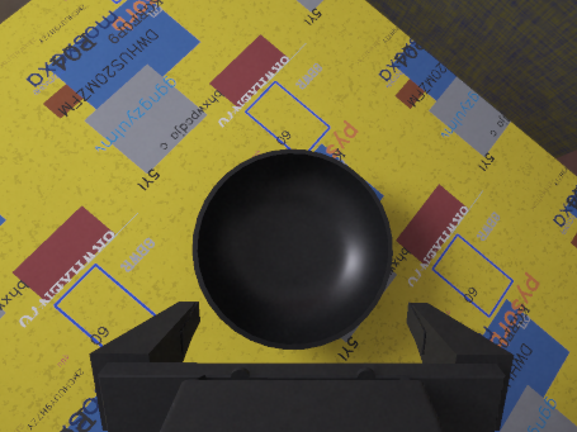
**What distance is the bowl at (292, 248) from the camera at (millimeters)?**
251 millimeters

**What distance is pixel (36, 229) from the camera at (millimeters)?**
245 millimeters

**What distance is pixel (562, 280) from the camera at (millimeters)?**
266 millimeters

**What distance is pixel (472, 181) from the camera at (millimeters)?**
275 millimeters

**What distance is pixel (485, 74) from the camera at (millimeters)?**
655 millimeters

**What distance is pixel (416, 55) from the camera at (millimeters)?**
290 millimeters

